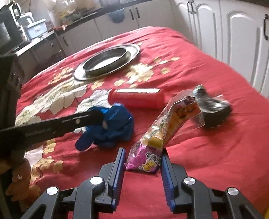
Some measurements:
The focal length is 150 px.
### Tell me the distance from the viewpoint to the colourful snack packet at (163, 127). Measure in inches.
Estimated at 4.5 inches.

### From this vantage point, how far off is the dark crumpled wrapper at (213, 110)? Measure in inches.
That's 6.5 inches.

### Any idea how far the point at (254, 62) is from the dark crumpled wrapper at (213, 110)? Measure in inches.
It's about 28.1 inches.

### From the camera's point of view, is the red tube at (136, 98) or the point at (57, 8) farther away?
I'd go with the point at (57, 8).

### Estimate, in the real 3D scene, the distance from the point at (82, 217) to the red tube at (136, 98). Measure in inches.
Just about 7.4 inches.

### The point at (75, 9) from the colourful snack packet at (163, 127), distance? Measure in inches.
Best guess: 78.4 inches.

